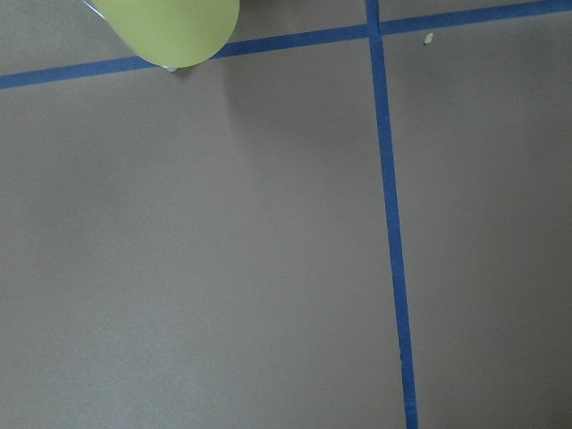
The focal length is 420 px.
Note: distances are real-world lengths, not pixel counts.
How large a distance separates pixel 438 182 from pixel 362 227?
0.068 m

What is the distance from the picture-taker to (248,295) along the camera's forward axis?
1.122 feet

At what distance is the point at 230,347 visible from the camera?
0.348 metres

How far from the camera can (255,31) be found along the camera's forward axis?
318mm

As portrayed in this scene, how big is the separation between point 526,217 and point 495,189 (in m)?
0.033

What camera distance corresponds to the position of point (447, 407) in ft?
1.135

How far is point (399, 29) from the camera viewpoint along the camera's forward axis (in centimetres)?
31.3

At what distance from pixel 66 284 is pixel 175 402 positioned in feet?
0.446

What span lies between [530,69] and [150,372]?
0.388m

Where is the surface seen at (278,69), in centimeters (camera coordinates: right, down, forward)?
(-0.6, -11.4, 32.0)

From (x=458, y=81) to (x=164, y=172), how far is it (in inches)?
9.38

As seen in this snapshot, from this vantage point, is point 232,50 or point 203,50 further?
point 232,50

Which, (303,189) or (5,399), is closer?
(303,189)

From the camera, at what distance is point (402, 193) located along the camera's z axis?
32.7 centimetres

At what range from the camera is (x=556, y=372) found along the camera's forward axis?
0.339m

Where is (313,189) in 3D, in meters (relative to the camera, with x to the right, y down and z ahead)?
(0.021, -0.022, 0.330)

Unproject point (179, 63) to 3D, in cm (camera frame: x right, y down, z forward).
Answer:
(-6.2, -8.9, 24.2)

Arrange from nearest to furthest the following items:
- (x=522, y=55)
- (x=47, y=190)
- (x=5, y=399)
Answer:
(x=522, y=55), (x=47, y=190), (x=5, y=399)

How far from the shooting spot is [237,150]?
12.94 inches

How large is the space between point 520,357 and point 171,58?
34.4 centimetres

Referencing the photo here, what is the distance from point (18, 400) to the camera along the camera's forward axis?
36.1 centimetres

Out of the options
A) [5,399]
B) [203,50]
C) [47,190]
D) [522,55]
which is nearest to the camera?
[203,50]
